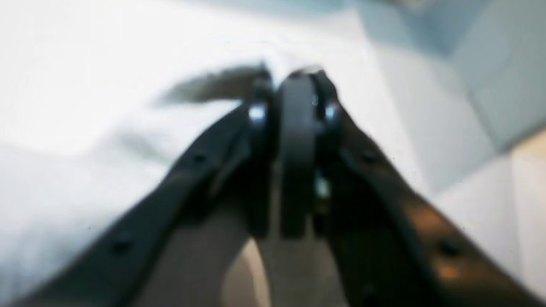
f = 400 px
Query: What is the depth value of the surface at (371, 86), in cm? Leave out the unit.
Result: 53.1
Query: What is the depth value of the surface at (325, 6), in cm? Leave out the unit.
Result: 58.6
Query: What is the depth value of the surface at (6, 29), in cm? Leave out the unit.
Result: 36.6
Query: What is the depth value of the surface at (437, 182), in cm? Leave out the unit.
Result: 48.3
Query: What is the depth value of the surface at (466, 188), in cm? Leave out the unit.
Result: 49.7
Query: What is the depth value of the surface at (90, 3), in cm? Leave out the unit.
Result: 42.0
